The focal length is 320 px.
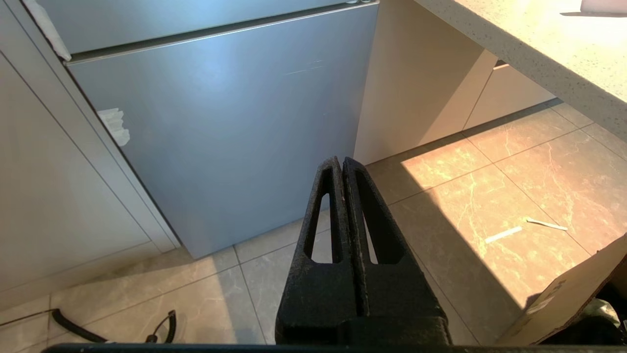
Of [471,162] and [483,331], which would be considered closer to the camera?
[483,331]

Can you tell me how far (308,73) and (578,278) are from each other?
0.89 metres

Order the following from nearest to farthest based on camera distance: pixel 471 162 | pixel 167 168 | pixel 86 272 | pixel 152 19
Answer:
pixel 152 19 < pixel 167 168 < pixel 86 272 < pixel 471 162

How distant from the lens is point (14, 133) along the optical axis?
0.64 metres

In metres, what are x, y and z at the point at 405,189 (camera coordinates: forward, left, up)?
(1.361, -0.389, -0.053)

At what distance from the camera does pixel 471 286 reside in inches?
44.10

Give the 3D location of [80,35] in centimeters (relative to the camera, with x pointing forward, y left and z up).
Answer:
(50.3, 38.1, 22.9)

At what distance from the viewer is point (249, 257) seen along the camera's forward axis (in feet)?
3.82

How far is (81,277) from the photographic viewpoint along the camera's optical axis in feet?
3.50

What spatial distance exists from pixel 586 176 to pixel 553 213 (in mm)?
305

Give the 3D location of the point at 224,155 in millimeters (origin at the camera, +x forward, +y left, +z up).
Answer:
(820, 238, 57)

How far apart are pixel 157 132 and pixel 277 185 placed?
41.5 cm

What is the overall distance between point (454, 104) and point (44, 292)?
5.385 feet

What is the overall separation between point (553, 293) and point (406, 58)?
83.6 cm

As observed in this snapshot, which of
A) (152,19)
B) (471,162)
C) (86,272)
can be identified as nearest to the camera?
(152,19)

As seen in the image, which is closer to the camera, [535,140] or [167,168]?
[167,168]

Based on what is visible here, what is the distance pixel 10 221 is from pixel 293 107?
762mm

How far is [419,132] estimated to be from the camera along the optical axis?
1307mm

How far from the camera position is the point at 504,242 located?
1.23 m

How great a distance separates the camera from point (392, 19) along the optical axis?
0.83 meters

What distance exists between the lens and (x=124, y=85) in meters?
0.59

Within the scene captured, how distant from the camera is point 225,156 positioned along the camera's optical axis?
0.82 m

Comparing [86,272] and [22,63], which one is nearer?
[22,63]
